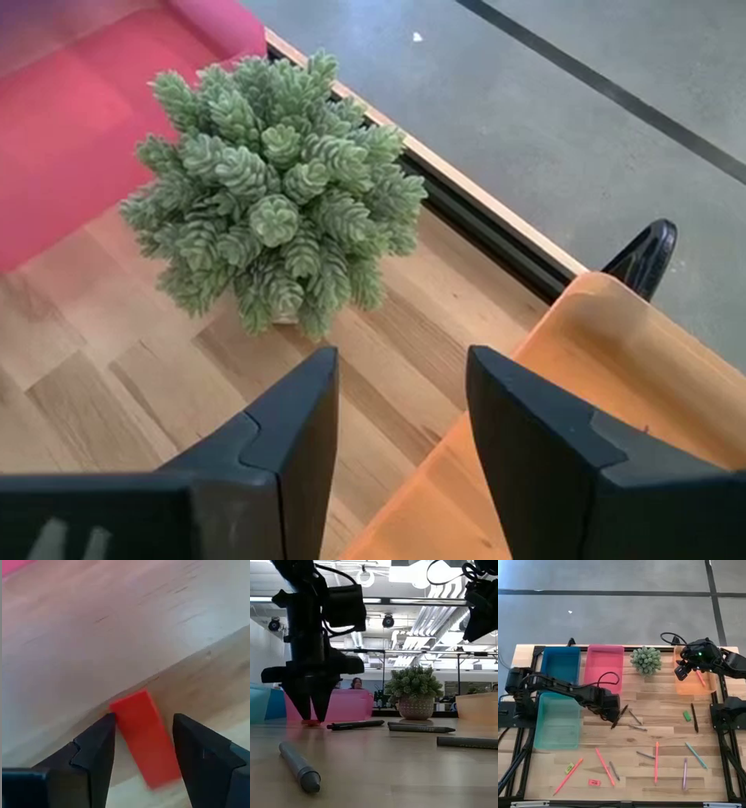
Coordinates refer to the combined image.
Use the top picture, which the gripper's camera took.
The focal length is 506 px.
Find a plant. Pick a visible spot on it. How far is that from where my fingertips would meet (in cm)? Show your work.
Where the fingertips would meet: pixel (410, 367), depth ≈ 10.9 cm
Plant: pixel (269, 190), depth ≈ 22.4 cm
Forward = object depth − fingertip depth = 22.4 − 10.9 = 11.5 cm
Right of the fingertips ≈ -5.1 cm
Down from the fingertips ≈ -5.9 cm
Straight-line distance = √(forward² + right² + down²) = √(11.5² + (-5.1)² + (-5.9)²) = 13.9 cm
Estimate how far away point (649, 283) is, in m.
0.307
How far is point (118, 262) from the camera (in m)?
0.345
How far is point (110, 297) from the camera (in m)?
0.333
